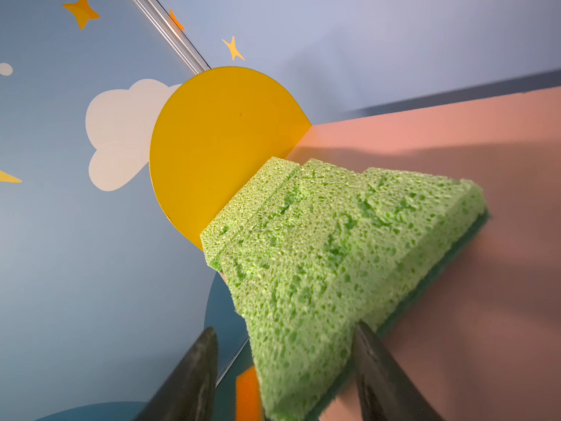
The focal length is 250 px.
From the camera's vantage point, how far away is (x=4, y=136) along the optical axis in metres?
0.479

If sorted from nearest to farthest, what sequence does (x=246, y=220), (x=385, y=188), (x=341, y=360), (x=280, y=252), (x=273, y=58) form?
(x=341, y=360) → (x=385, y=188) → (x=280, y=252) → (x=246, y=220) → (x=273, y=58)

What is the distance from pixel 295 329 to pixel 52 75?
0.684 meters

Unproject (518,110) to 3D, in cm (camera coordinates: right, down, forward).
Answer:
(14.0, -5.5, 14.2)

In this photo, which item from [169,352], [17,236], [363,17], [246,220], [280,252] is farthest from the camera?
[169,352]

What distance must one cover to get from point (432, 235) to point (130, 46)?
694 millimetres

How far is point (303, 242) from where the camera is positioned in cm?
14.8

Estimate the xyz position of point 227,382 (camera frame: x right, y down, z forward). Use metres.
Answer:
(-0.147, 0.442, 0.707)

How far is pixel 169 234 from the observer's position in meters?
0.660

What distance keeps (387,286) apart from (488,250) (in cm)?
5.0

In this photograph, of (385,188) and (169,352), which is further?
(169,352)

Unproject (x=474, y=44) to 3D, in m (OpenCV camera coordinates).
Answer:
(0.174, -0.139, 0.213)

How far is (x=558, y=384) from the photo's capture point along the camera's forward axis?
0.079 m

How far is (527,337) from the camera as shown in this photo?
88mm

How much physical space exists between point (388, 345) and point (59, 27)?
737 millimetres

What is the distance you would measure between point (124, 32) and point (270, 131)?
49.9 cm

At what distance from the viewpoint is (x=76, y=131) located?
0.529m

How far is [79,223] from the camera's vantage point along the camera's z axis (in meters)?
0.562

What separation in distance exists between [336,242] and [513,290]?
71 millimetres

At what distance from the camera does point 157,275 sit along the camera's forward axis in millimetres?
663

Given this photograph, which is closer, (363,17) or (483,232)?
(483,232)

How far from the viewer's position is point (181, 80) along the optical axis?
60.5 centimetres

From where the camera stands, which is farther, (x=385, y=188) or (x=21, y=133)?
(x=21, y=133)
